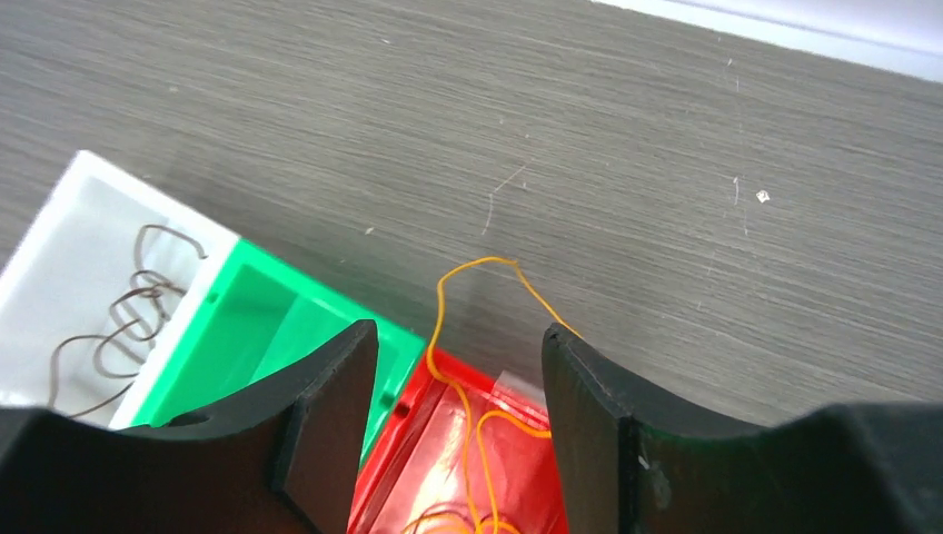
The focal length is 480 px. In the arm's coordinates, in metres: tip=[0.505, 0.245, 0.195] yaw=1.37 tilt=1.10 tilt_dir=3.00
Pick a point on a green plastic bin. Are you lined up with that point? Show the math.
Green plastic bin: pixel (269, 314)
Going straight down, the gripper lands at: (489, 358)
Error right in the image ≈ -0.140 m
Error up in the image ≈ 0.028 m
Image right, in the arm's axes = (cos(yaw), sin(yaw)) = (cos(1.37), sin(1.37)) = (0.199, 0.980)
Image up, in the arm's axes = (-sin(yaw), cos(yaw)) = (-0.980, 0.199)
Move = error right · image right + error up · image up = -0.140 · (0.199, 0.980) + 0.028 · (-0.980, 0.199) = (-0.055, -0.132) m
New position = tip + move = (0.505, 0.245) + (-0.055, -0.132) = (0.450, 0.113) m
Distance to move = √((-0.055)² + (-0.132)²) = 0.143 m
Lined up (within 0.02 m)? 0.143 ≥ 0.02, so no
